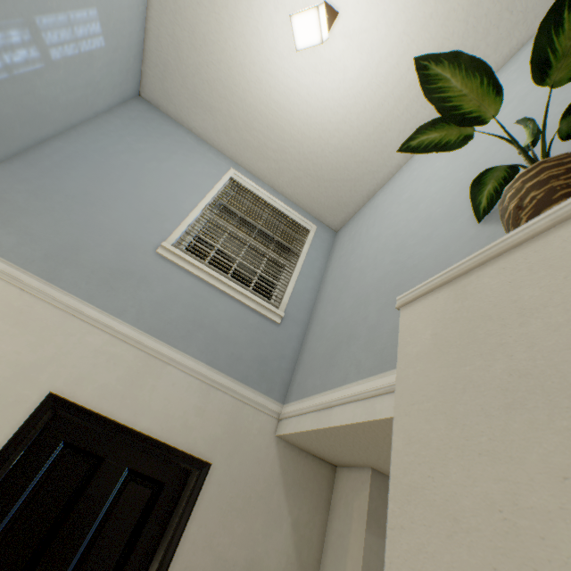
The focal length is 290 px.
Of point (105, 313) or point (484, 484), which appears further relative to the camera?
point (105, 313)

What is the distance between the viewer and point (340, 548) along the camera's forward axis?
1.94 m

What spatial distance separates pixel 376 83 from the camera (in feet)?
8.56

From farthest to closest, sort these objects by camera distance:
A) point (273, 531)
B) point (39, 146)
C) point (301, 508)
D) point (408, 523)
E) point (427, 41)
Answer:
point (39, 146), point (427, 41), point (301, 508), point (273, 531), point (408, 523)

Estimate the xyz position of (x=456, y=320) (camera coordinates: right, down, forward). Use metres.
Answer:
(0.44, 0.09, 0.73)

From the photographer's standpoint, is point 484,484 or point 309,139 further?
point 309,139

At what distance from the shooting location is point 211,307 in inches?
99.9

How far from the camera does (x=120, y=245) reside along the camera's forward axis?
2.41m

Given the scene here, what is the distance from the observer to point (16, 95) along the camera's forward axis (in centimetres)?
208

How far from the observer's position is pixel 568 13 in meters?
0.87

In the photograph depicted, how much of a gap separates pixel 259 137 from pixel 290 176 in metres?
0.56

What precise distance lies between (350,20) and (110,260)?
110 inches

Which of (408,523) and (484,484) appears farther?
(408,523)

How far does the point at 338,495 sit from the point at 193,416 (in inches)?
50.5

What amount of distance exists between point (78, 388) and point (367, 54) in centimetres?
342

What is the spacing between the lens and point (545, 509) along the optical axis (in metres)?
0.41

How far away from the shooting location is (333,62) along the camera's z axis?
259 centimetres

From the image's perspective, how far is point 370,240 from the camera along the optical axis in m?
2.73

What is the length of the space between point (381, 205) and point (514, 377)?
107 inches

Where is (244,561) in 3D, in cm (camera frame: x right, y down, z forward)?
(-26, 176, 182)

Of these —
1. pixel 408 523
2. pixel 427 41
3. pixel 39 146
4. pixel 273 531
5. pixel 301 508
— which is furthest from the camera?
pixel 39 146

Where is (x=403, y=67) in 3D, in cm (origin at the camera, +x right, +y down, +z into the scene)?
(102, -189, 247)

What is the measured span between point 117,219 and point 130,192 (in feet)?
1.16
